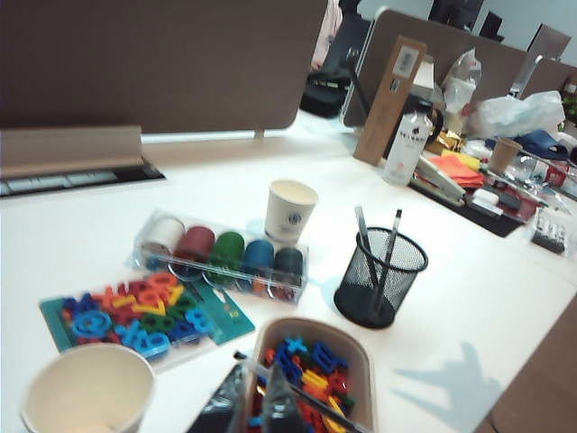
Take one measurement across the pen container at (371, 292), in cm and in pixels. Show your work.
Actual span ~ 12.4 cm
Opposite edges: (363, 325), (398, 234)
Span in the image = sqrt((398 - 363)**2 + (325 - 234)**2) = 97 px
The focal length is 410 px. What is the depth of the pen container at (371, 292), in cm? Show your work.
Distance = focal length * actual span / span in the image = 410 * 12.4 / 97 = 52.4 cm
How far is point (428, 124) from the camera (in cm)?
88.1
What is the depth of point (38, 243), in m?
0.479
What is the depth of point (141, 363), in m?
0.284
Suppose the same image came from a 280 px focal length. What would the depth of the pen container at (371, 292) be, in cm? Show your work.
Distance = focal length * actual span / span in the image = 280 * 12.4 / 97 = 35.8 cm
